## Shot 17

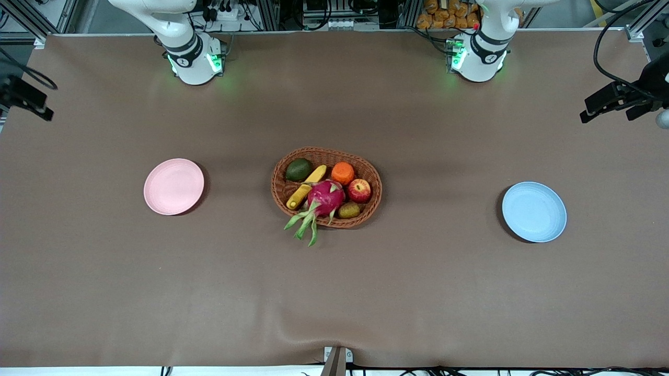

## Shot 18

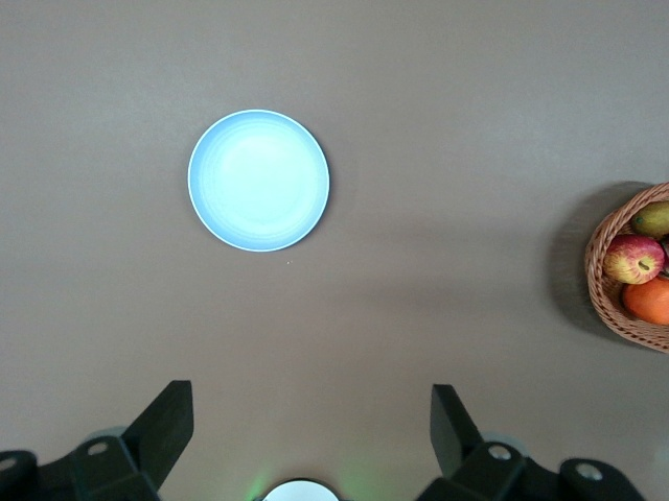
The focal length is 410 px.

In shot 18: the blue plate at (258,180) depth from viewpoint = 22.9 inches
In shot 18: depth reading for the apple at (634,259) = 22.0 inches
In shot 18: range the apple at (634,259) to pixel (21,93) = 34.6 inches
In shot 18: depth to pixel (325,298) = 24.8 inches
